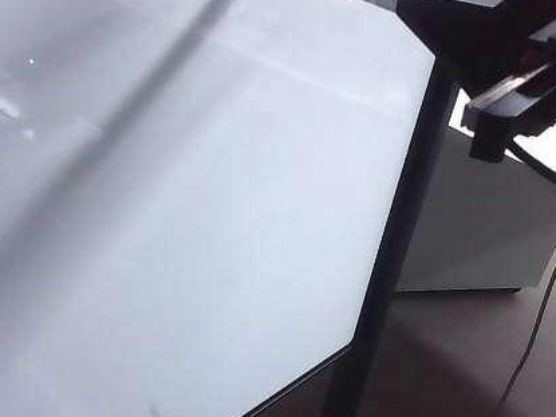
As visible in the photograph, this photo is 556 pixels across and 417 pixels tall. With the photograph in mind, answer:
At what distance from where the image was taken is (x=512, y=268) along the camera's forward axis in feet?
6.546

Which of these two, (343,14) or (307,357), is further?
(307,357)

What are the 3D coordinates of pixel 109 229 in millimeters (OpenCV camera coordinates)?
(-105, 13, 375)

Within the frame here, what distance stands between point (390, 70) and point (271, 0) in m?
0.169

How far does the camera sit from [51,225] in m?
0.341

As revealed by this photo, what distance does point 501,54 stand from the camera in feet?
0.844

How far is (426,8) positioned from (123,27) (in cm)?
15.1

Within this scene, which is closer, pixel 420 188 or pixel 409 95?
pixel 409 95

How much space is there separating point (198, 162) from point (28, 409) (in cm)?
19.8

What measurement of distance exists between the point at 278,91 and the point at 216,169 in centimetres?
7.0

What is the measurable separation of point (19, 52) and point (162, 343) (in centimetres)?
26.2

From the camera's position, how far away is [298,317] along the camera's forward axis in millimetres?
615

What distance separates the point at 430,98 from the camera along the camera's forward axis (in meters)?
0.583

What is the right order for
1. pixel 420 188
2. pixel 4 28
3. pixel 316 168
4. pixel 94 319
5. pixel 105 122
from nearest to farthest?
1. pixel 4 28
2. pixel 105 122
3. pixel 94 319
4. pixel 316 168
5. pixel 420 188

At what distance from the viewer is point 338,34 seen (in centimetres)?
44.4

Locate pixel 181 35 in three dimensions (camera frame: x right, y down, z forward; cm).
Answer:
(-5.4, -9.7, 34.4)

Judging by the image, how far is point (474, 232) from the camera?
1.867m

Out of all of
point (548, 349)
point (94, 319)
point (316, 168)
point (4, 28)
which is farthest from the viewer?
point (548, 349)

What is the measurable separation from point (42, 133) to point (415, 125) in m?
0.388

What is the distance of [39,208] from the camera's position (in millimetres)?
331

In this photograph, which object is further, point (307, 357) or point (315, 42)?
point (307, 357)

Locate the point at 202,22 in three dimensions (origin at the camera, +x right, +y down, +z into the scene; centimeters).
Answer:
(-4.3, -10.7, 35.0)

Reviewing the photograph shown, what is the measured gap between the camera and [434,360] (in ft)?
5.759
